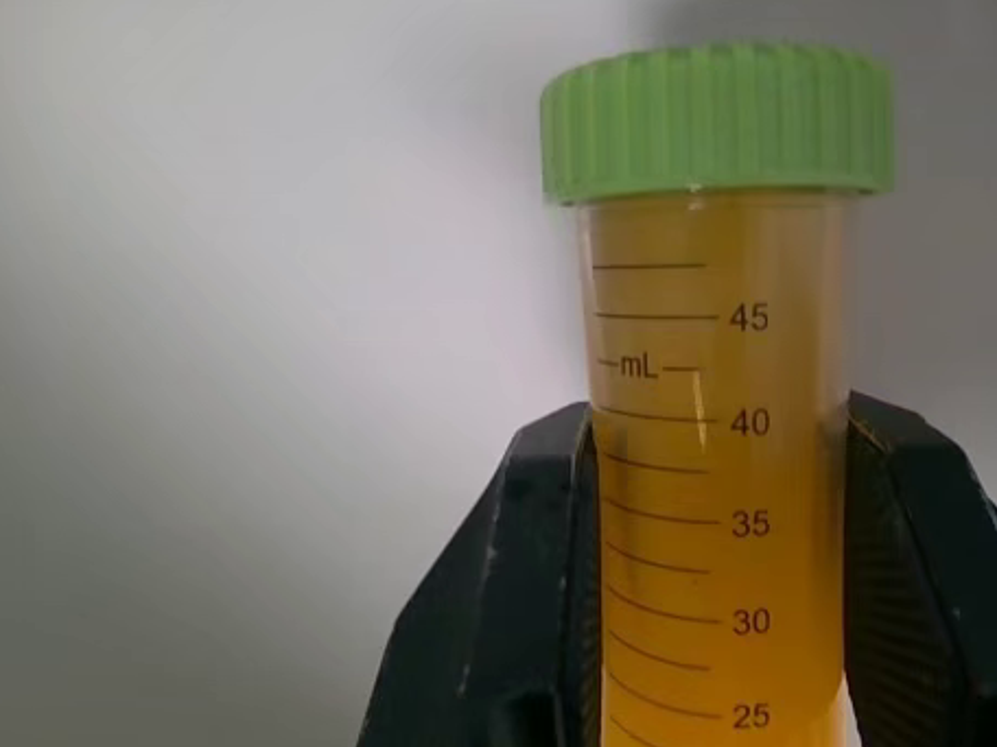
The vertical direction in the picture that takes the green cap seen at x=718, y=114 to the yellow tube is down.
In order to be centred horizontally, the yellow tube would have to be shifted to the left.
